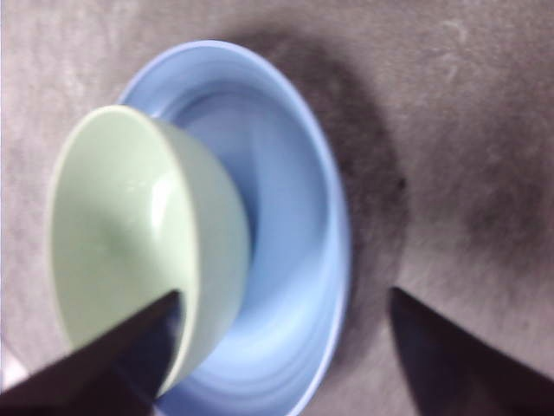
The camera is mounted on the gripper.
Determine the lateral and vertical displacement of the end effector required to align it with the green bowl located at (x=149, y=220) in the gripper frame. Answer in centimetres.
8.5 centimeters left, 2.4 centimeters down
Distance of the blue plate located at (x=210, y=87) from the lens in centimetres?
Approximately 20.9 centimeters
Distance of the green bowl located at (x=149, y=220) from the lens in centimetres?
Approximately 24.4 centimeters
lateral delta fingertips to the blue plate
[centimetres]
4.0 centimeters left
